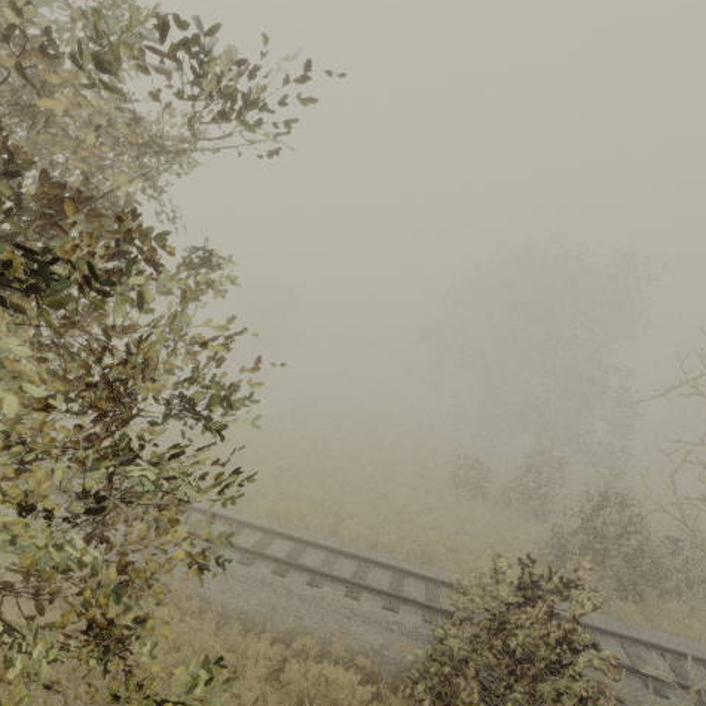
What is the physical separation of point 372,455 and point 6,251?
92.8ft

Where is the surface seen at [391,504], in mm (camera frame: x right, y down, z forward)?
(1762, 6622, 21677)

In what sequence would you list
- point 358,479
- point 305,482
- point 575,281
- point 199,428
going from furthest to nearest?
point 575,281 > point 199,428 > point 358,479 > point 305,482

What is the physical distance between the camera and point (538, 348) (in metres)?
34.8

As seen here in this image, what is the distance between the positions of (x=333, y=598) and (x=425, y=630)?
2326mm

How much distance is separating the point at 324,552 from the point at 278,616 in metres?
3.20

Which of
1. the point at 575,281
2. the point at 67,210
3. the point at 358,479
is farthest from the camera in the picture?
the point at 575,281

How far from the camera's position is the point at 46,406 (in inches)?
99.9

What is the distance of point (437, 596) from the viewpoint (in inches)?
527

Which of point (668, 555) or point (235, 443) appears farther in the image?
point (235, 443)

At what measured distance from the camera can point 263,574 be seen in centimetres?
1281

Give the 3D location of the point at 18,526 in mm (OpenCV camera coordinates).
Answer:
(-1852, 953, 2794)

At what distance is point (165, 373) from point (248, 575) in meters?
9.68

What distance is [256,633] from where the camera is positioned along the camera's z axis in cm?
1109

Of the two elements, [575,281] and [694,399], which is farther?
[694,399]

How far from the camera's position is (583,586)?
903 centimetres

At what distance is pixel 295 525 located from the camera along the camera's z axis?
1650 centimetres

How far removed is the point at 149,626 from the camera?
14.3 feet

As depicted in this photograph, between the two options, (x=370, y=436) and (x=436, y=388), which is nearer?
(x=370, y=436)
